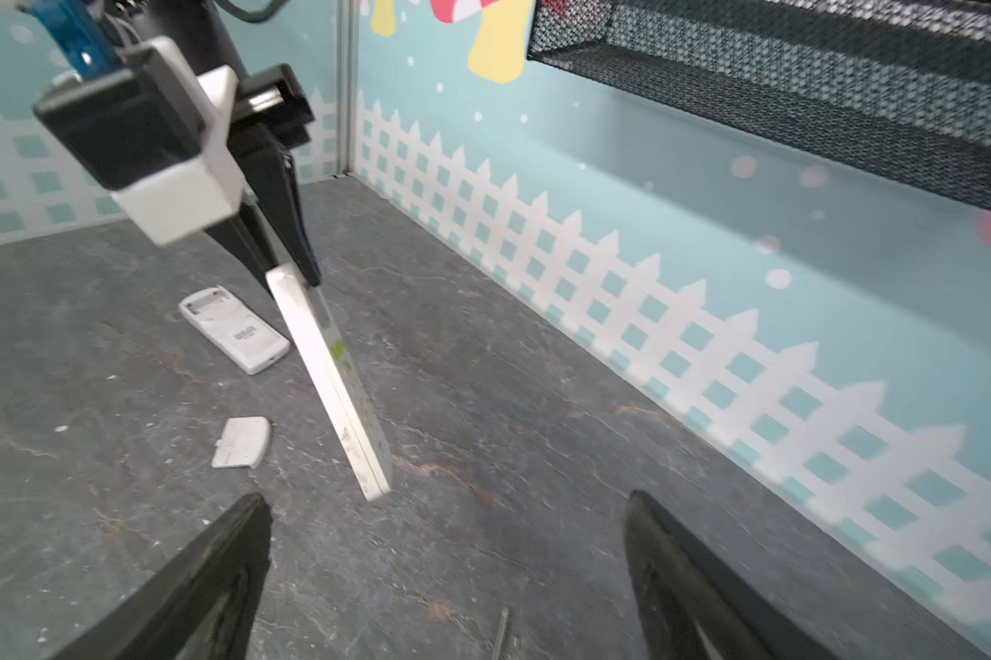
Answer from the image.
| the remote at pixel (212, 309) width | 57 mm. |
